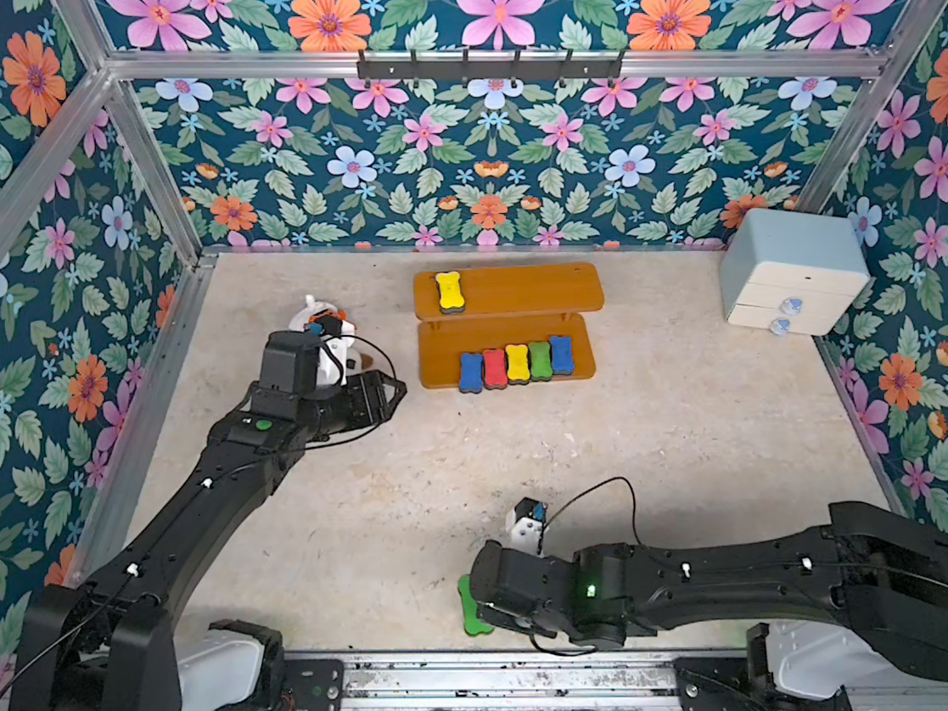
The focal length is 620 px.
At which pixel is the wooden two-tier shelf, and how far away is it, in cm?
(530, 326), 109.1 cm
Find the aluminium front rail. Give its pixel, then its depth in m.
(401, 709), 0.747 m
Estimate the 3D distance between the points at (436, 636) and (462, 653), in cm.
3.9
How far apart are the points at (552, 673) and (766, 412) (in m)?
0.532
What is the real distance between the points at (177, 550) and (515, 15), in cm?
80.7
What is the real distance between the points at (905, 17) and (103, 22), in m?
1.170
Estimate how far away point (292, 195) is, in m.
1.174
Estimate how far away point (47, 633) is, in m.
0.411
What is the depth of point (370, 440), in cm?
98.2
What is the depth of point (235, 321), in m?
1.129
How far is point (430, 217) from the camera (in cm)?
120.9
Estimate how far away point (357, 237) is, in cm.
125.4
